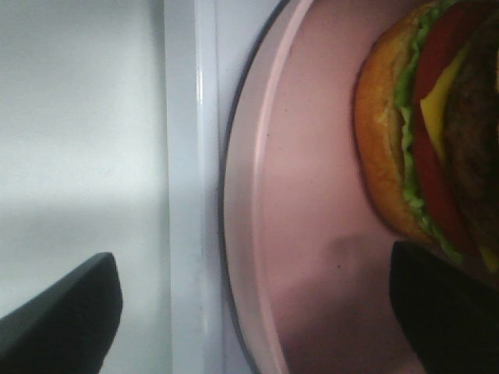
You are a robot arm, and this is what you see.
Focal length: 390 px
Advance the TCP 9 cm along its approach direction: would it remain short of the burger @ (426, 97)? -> No
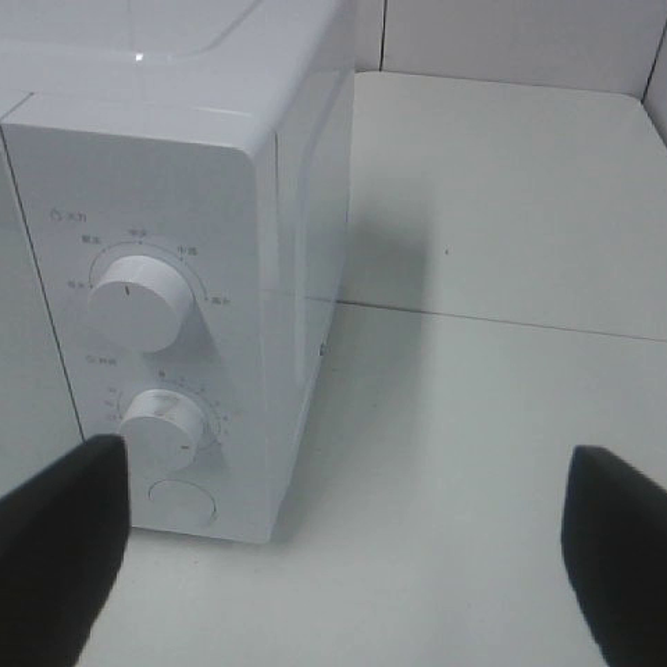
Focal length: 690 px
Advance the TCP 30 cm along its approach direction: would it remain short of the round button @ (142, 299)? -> No
